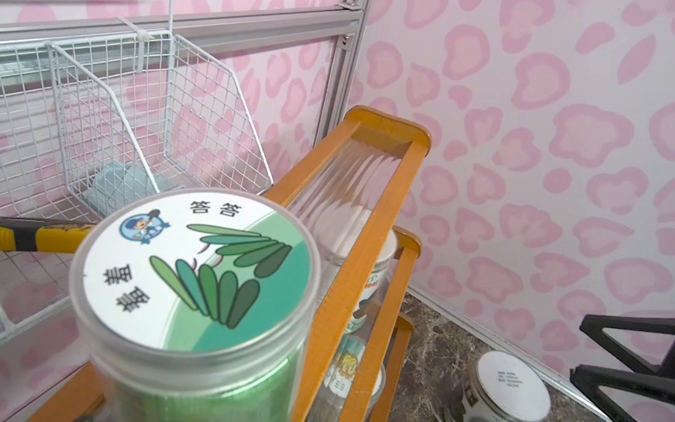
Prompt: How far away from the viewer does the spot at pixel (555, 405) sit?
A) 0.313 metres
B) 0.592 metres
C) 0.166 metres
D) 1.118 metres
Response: B

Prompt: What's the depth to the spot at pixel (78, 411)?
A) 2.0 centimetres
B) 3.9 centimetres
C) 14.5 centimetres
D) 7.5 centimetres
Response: C

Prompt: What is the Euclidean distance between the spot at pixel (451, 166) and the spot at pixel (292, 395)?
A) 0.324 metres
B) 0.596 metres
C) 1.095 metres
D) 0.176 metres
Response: B

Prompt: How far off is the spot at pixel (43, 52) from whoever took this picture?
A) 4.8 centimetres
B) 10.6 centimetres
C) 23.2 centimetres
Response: C

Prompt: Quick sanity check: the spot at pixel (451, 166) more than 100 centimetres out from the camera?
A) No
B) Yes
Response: A

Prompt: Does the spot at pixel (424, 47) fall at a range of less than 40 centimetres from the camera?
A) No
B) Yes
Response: A

